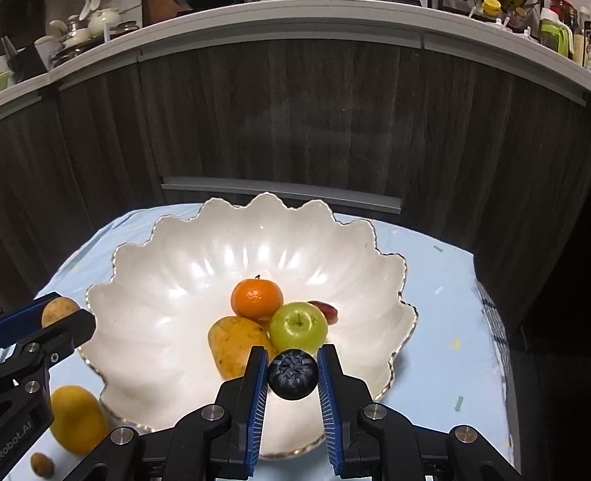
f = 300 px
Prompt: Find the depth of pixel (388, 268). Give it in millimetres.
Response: About 261 millimetres.

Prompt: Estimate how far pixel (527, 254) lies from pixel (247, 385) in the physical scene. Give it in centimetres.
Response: About 73.0 centimetres.

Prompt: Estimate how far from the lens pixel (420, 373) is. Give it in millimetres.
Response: About 230 millimetres.

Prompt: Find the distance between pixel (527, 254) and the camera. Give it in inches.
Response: About 21.9 inches.

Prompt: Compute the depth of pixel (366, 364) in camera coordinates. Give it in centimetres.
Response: About 21.2 centimetres.

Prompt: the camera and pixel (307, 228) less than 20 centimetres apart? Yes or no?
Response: No.

